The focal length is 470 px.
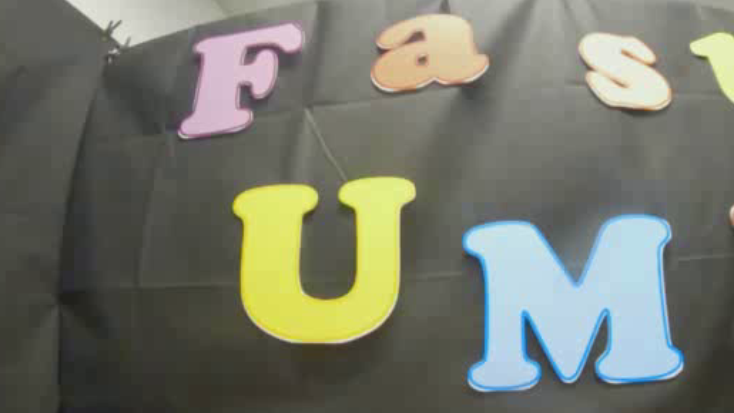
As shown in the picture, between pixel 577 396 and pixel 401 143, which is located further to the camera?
pixel 401 143

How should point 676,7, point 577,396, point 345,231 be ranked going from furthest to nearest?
1. point 676,7
2. point 345,231
3. point 577,396

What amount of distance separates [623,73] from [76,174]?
58.32 inches

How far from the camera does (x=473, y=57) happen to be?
105.8 cm

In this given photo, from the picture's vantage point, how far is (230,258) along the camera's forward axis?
35.46 inches

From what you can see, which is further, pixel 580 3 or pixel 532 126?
pixel 580 3

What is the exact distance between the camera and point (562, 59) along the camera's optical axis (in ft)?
3.26

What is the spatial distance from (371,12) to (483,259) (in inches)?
33.56

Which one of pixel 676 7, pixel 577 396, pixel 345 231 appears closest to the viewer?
pixel 577 396

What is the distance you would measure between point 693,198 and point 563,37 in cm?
55.8

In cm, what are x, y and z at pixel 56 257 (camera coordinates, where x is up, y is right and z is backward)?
(-10.5, -83.0, -100.7)

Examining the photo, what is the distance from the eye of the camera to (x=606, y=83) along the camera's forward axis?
37.85 inches

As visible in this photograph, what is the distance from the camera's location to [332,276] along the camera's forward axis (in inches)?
33.70

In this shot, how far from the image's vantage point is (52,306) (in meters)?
0.94

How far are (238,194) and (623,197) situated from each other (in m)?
0.80

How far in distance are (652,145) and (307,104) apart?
30.87 inches

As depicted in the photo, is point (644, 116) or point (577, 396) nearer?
point (577, 396)

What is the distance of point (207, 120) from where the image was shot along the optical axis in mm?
1113

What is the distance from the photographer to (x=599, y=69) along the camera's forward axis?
0.98 m

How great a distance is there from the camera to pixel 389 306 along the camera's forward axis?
80.6cm

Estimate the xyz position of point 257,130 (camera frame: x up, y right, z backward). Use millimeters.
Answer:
(209, -254, -1036)

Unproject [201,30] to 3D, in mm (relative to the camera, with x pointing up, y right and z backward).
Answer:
(655, -518, -1286)

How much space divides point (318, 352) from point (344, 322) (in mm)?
79
